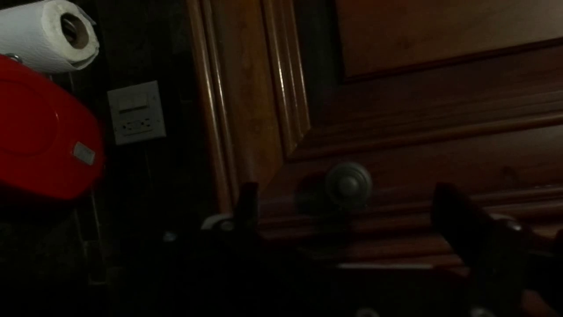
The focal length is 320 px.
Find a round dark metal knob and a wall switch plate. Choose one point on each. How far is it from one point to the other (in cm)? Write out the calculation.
Round dark metal knob: at (349, 185), depth: about 18.5 cm
Wall switch plate: at (136, 112), depth: about 65.3 cm
Difference in the image plane: about 35.3 cm
Depth difference = 65.3 - 18.5 = 46.8 cm
Total distance = sqrt(difference in the image plane^2 + depth difference^2) = sqrt(35.3^2 + 46.8^2) = 58.6 cm
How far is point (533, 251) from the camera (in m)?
0.107
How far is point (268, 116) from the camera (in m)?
0.218
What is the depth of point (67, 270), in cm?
67.8
